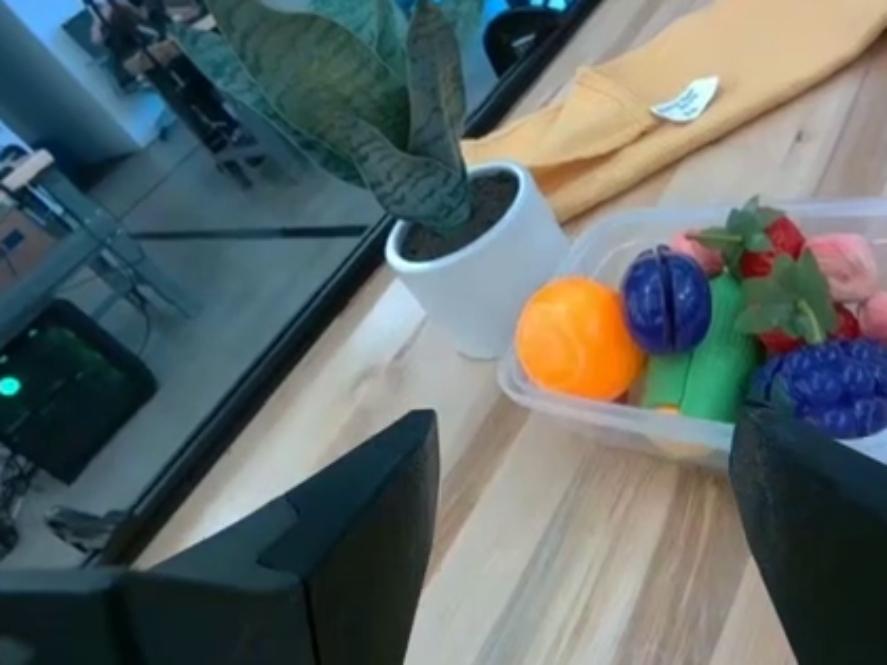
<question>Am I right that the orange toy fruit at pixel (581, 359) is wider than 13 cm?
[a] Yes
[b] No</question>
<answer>[b] No</answer>
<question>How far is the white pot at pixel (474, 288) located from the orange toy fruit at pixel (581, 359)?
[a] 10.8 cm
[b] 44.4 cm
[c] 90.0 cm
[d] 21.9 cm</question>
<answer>[a] 10.8 cm</answer>
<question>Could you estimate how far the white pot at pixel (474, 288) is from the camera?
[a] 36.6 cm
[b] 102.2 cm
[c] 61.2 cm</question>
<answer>[a] 36.6 cm</answer>
